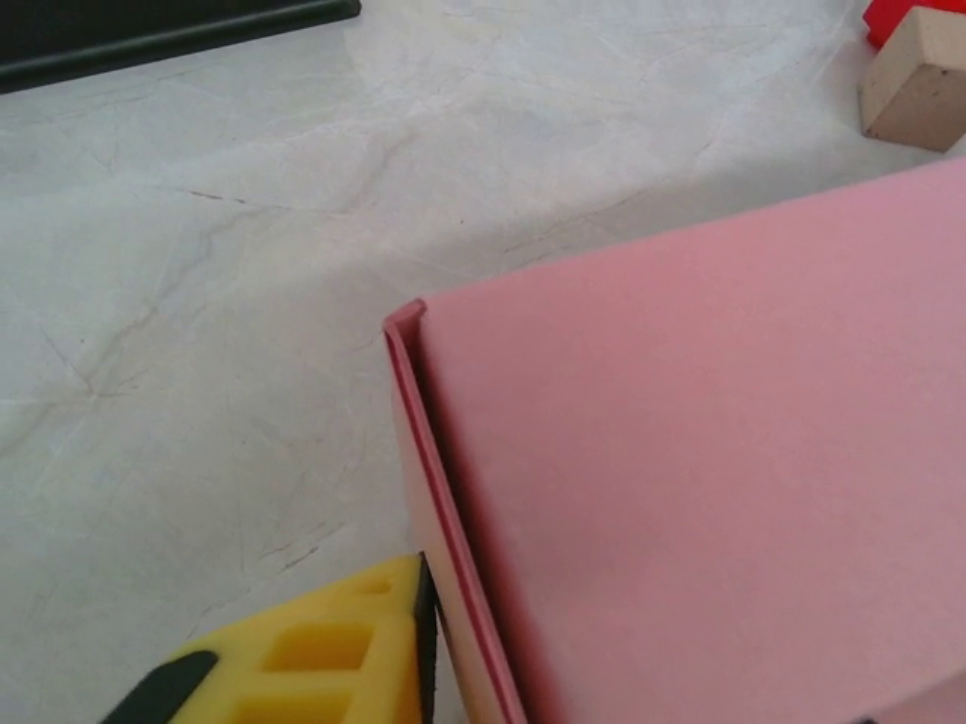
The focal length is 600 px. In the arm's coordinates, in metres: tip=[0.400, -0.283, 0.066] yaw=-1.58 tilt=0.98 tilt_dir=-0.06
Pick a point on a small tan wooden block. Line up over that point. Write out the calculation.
Small tan wooden block: pixel (913, 89)
Going straight down, the gripper lands at: (479, 588)
Error right in the image ~ 0.145 m
Error up in the image ~ 0.155 m
Image right, in the arm's axes = (cos(yaw), sin(yaw)) = (cos(-1.58), sin(-1.58)) = (-0.009, -1.000)
Image up, in the arm's axes = (-sin(yaw), cos(yaw)) = (1.000, -0.009)
Move = error right * image right + error up * image up = 0.145 * (-0.009, -1.000) + 0.155 * (1.000, -0.009) = (0.154, -0.146) m
Target = tip + move = (0.400, -0.283) + (0.154, -0.146) = (0.554, -0.429) m
Length of the move = sqrt(0.154**2 + (-0.146)**2) = 0.212 m
Lined up to begin with (within 0.02 m)? 0.212 >= 0.02, so no
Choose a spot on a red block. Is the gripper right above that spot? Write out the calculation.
Red block: pixel (880, 26)
Going straight down, the gripper lands at: (479, 588)
Error right in the image ~ 0.159 m
Error up in the image ~ 0.208 m
Image right, in the arm's axes = (cos(yaw), sin(yaw)) = (cos(-1.58), sin(-1.58)) = (-0.009, -1.000)
Image up, in the arm's axes = (-sin(yaw), cos(yaw)) = (1.000, -0.009)
Move = error right * image right + error up * image up = 0.159 * (-0.009, -1.000) + 0.208 * (1.000, -0.009) = (0.207, -0.161) m
Target = tip + move = (0.400, -0.283) + (0.207, -0.161) = (0.607, -0.444) m
Length of the move = sqrt(0.207**2 + (-0.161)**2) = 0.262 m
Lined up (within 0.02 m)? 0.262 >= 0.02, so no
